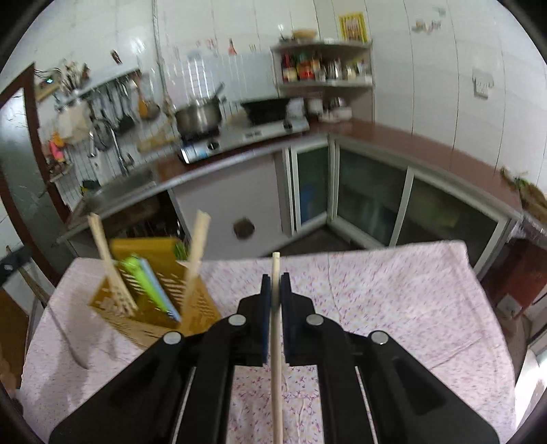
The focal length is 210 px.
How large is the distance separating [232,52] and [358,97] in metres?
1.02

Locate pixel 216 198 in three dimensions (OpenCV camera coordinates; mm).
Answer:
(-285, -127, 1011)

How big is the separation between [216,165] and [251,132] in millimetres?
263

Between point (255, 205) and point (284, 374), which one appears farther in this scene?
point (255, 205)

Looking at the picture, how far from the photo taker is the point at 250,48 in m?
1.12

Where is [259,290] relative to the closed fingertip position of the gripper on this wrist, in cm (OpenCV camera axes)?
(-2.6, 7.4, 21.0)

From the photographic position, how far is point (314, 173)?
4.028 ft

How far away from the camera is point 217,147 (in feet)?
2.95

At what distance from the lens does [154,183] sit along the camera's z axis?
0.80m

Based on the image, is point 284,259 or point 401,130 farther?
point 401,130

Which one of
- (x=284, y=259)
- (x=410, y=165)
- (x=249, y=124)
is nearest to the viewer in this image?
(x=284, y=259)

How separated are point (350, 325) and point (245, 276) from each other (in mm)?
197

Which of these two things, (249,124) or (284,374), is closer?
(284,374)

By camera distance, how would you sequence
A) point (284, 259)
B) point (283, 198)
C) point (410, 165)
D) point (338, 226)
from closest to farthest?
point (284, 259) → point (410, 165) → point (283, 198) → point (338, 226)

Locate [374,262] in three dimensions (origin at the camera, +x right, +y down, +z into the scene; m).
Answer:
(0.185, 0.070, 0.352)

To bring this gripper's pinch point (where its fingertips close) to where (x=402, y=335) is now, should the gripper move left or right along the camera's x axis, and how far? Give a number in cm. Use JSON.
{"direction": "right", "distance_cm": 18.7}

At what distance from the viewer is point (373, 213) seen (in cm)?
115.8

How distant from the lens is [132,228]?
0.85 meters

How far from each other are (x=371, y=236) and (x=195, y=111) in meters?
1.23

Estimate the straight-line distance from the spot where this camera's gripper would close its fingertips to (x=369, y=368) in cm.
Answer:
8.2

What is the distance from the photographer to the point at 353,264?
35.4 centimetres

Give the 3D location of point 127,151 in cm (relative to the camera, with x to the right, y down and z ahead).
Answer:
(-90.3, -44.8, 101.1)

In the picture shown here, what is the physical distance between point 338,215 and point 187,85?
1.36 m

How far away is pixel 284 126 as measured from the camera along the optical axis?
1.04 metres

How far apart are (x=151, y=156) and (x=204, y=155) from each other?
0.56 meters

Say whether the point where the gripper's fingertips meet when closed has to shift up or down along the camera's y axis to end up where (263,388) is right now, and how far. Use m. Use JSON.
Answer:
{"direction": "down", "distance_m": 0.175}

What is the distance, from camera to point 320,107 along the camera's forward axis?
146.8cm
